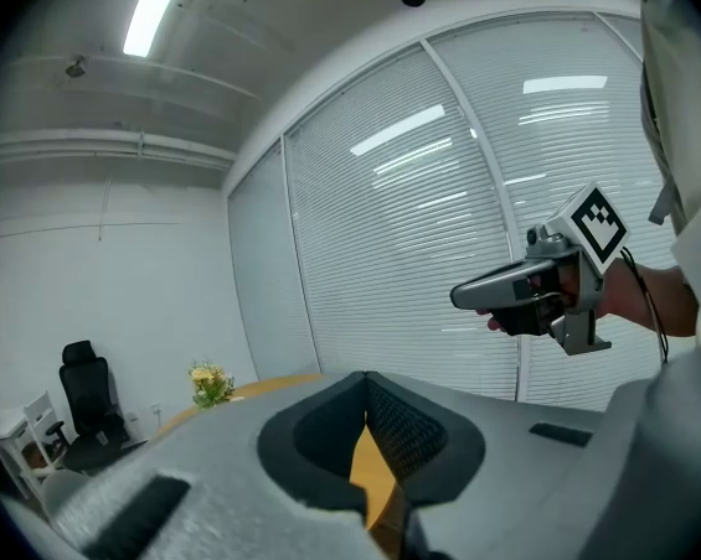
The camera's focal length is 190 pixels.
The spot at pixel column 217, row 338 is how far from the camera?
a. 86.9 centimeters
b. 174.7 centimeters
b
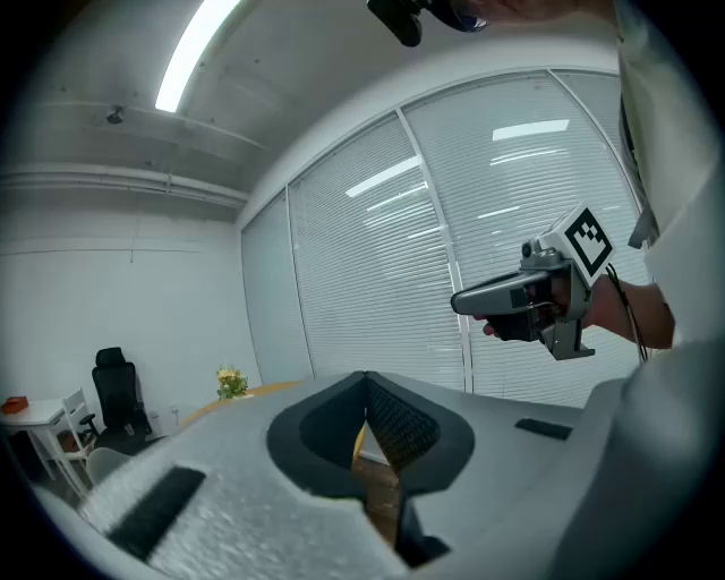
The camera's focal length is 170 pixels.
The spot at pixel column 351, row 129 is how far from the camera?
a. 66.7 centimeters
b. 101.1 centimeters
b
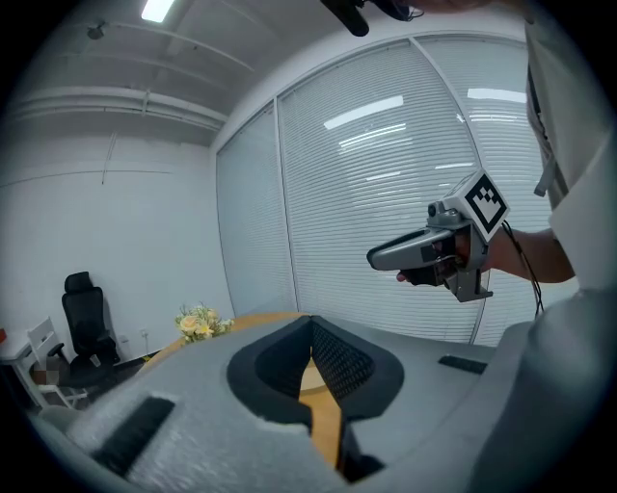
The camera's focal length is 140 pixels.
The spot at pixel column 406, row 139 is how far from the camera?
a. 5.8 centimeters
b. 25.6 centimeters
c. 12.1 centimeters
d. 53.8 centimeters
d
